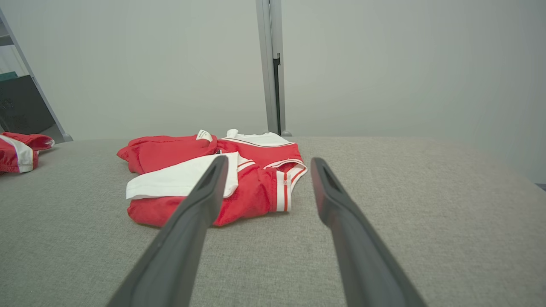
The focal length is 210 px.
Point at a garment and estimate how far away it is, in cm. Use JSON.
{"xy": [264, 157], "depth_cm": 34.0}
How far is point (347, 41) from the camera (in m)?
0.571
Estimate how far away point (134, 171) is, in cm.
34.0
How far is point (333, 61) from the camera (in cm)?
60.0
